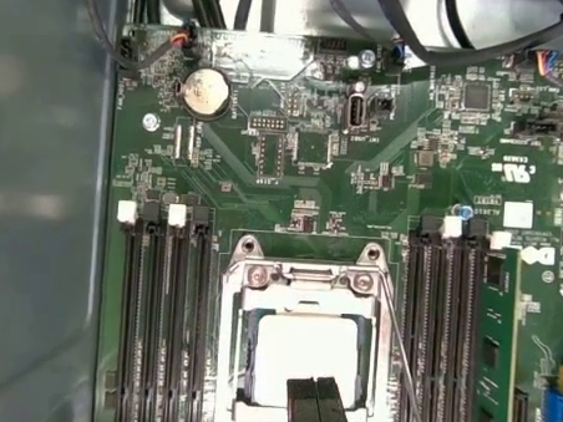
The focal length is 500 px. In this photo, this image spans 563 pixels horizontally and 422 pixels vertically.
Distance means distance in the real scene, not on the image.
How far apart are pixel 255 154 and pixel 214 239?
42mm

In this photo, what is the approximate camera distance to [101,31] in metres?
0.184

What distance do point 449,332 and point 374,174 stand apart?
0.255 feet

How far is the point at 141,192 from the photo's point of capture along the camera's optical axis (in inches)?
8.59

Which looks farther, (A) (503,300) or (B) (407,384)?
(B) (407,384)

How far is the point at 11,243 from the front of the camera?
0.141 m

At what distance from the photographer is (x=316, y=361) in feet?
0.698

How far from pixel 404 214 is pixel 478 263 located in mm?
39

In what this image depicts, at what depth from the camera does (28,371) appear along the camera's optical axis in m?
0.158

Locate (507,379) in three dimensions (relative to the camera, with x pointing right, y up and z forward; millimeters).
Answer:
(89, -66, 193)

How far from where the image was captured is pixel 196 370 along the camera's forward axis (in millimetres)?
218

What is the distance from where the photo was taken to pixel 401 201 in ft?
0.730

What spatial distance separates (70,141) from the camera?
17.9 centimetres

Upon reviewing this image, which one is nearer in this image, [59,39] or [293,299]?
[59,39]

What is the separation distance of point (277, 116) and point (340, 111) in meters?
0.029

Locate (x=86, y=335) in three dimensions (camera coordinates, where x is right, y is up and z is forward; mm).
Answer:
(-82, -52, 208)

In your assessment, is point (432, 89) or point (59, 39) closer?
point (59, 39)

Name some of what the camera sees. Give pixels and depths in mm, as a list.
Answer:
- motherboard socket [241, 291]: 216 mm
- cpu [307, 352]: 213 mm
